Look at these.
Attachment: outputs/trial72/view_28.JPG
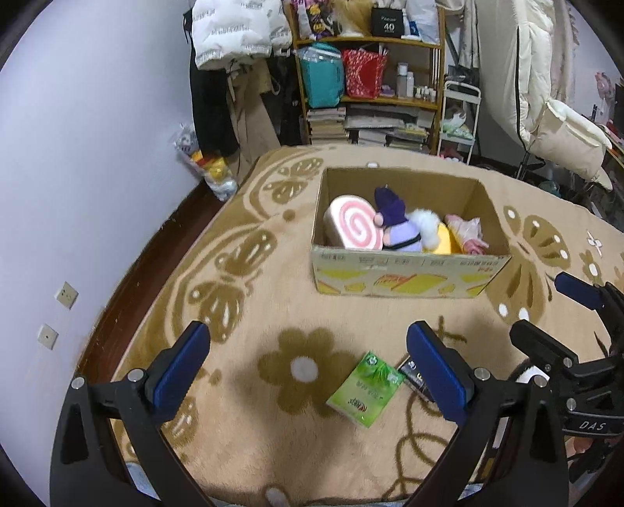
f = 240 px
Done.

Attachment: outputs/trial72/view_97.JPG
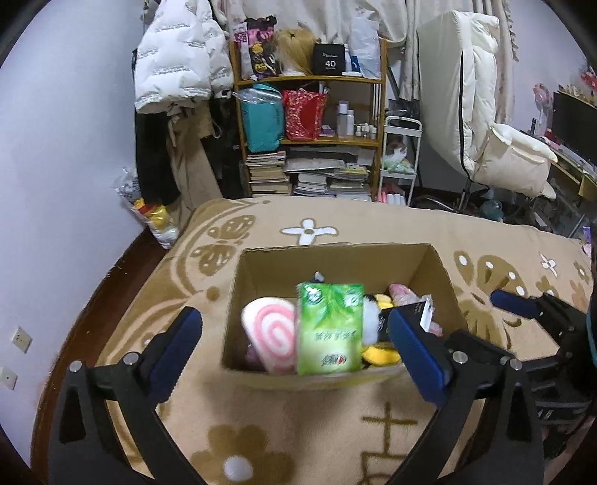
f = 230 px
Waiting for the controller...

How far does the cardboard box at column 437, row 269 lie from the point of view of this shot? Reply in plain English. I'd say 246mm.
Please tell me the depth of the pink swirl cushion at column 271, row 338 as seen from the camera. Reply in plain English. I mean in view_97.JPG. It's 190mm away.
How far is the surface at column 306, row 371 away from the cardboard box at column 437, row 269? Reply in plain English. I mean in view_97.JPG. roughly 200mm
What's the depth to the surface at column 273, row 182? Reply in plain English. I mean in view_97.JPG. Roughly 1159mm.
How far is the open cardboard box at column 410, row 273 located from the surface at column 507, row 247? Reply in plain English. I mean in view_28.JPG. I get 134mm.
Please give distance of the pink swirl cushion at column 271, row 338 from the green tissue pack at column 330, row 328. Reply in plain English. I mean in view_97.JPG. Straight line: 57mm.
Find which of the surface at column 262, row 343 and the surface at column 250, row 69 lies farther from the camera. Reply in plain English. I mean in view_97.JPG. The surface at column 250, row 69.
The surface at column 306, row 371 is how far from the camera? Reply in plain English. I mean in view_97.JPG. 160mm from the camera.
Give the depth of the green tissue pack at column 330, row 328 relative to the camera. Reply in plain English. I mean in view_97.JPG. Its depth is about 167mm.
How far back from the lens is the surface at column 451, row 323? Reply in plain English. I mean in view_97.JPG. 204mm.
